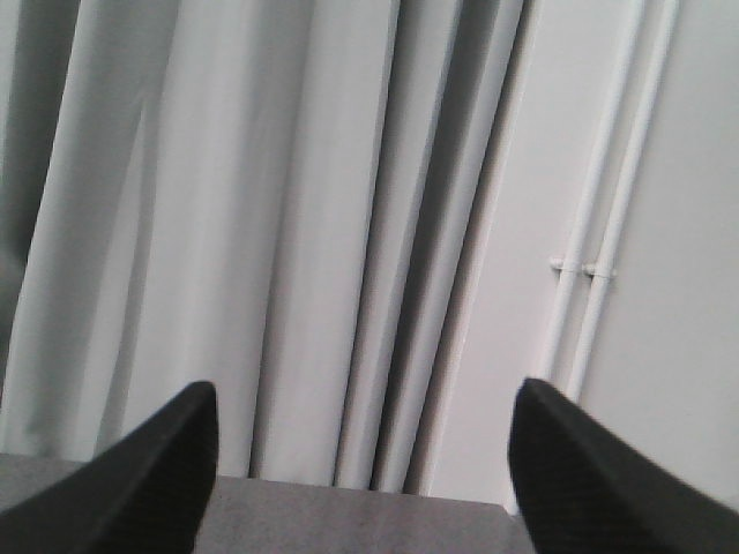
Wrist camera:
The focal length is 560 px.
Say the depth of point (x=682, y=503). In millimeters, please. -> 72 millimeters
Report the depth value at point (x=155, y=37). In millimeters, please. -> 676 millimeters
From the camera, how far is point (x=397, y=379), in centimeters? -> 76.8 centimeters
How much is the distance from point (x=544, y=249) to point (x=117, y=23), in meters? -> 0.586 meters
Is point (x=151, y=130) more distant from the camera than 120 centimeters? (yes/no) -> no
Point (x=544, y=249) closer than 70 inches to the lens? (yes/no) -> yes
